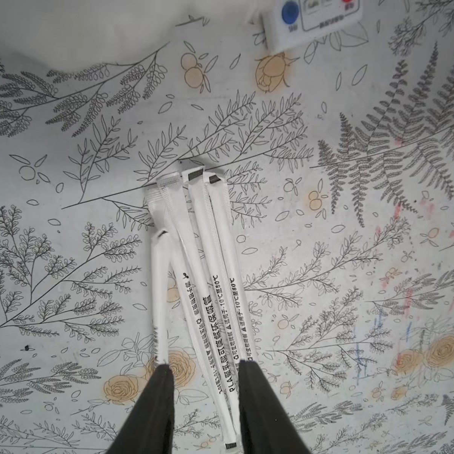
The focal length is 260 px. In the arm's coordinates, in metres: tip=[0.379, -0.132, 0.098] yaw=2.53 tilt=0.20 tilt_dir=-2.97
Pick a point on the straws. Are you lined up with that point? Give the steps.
Straws: at (209, 255)
Where the gripper would land: (186, 265)
Gap right in the image ~ 0.016 m
Gap up in the image ~ 0.006 m
Image right, in the arm's axes = (cos(yaw), sin(yaw)) = (cos(2.53), sin(2.53)) = (-0.819, 0.574)
Image up, in the arm's axes = (-sin(yaw), cos(yaw)) = (-0.574, -0.819)
Move = gap right * image right + gap up * image up = 0.016 * (-0.819, 0.574) + 0.006 * (-0.574, -0.819) = (-0.017, 0.004) m
Goal = tip + move = (0.379, -0.132) + (-0.017, 0.004) = (0.362, -0.128) m
Length of the move = sqrt((-0.017)**2 + 0.004**2) = 0.017 m
Lined up (within 0.02 m)? 0.017 < 0.02, so yes
